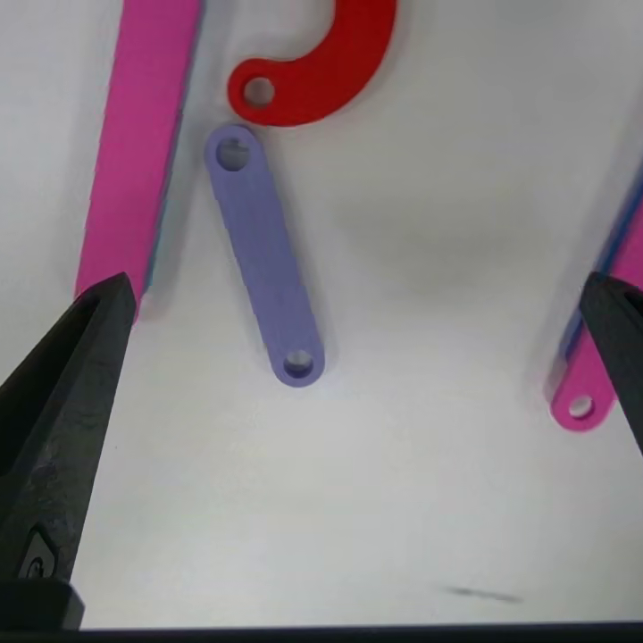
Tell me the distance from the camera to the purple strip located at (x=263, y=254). ~0.185 metres.
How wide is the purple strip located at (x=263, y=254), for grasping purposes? ~0.019 metres.
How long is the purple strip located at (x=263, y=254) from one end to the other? ~0.088 metres.
